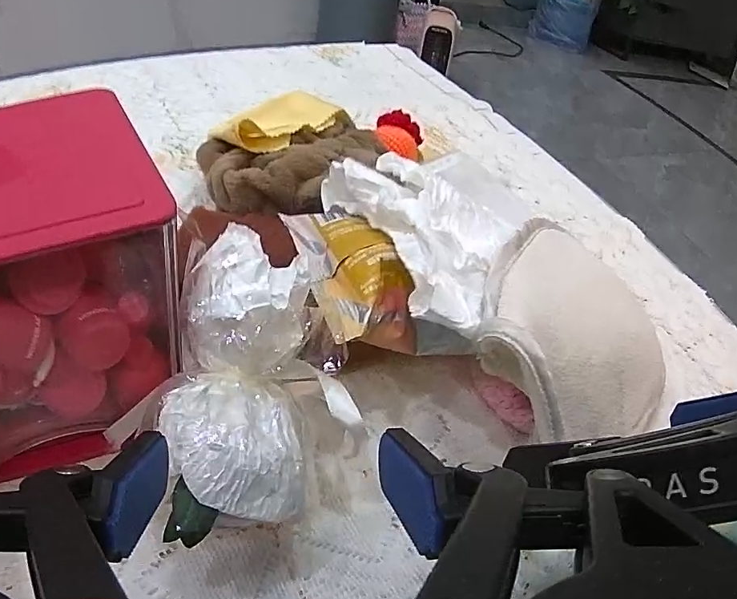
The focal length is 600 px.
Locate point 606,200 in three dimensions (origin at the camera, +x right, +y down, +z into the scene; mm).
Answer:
(591, -239, 1372)

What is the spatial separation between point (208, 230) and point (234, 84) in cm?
29.5

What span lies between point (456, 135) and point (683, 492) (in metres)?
0.45

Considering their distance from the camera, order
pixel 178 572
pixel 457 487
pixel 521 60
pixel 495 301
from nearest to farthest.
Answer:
pixel 457 487 → pixel 178 572 → pixel 495 301 → pixel 521 60

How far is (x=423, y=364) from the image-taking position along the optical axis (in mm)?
319

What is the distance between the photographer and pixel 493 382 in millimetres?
308

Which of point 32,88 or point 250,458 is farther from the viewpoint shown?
point 32,88

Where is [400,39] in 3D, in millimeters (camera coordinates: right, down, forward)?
(125, -824, 1783)

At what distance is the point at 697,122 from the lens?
2.05 metres

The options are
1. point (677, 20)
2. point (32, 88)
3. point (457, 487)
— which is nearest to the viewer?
point (457, 487)

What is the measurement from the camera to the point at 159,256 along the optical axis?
7.85 inches

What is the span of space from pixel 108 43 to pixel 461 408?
1.66m

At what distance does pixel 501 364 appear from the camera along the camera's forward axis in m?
0.26

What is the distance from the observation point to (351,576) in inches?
8.91

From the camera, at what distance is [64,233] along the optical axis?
16.8 centimetres

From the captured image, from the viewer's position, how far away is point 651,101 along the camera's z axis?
2.11m

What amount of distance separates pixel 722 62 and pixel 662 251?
8.127 ft

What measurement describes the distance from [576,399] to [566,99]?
1845 millimetres

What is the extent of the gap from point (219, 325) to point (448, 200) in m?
0.14

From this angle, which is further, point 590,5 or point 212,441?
point 590,5

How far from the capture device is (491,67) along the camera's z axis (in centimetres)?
193.7

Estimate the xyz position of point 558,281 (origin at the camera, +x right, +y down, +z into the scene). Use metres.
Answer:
(0.094, -0.009, 0.283)

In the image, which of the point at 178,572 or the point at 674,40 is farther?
the point at 674,40
